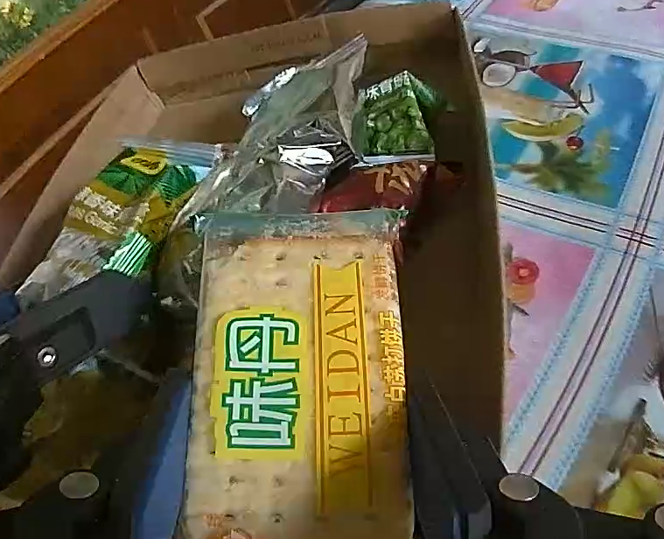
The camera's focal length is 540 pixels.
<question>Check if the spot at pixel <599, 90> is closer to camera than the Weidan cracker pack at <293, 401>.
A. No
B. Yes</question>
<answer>A</answer>
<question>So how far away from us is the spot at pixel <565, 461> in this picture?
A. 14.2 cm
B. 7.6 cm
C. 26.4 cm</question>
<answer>A</answer>
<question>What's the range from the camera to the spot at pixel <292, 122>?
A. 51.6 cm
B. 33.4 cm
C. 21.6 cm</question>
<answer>C</answer>
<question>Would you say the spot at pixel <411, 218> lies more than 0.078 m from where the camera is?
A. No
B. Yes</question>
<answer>B</answer>
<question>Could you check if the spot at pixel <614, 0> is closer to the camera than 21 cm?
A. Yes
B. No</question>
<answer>B</answer>
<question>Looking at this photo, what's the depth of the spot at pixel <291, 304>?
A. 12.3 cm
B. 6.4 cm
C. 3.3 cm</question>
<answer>A</answer>
